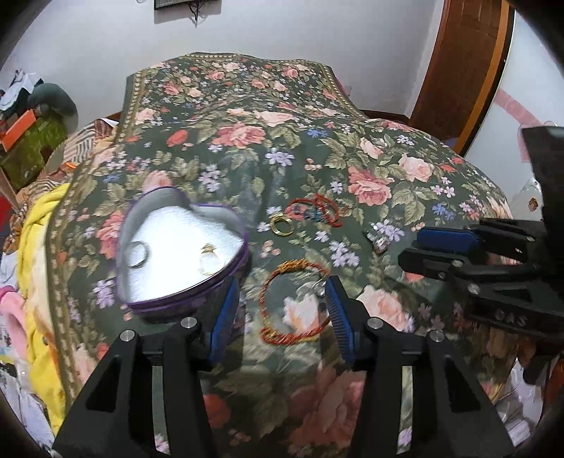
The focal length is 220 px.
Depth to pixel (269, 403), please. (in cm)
around 9.9 centimeters

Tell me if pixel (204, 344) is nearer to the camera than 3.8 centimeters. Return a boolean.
false

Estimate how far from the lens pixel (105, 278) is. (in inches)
around 5.3 inches

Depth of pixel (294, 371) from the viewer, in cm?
around 11.7 centimeters

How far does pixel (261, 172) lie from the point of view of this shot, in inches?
around 8.3 inches

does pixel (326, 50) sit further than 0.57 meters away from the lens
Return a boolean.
true

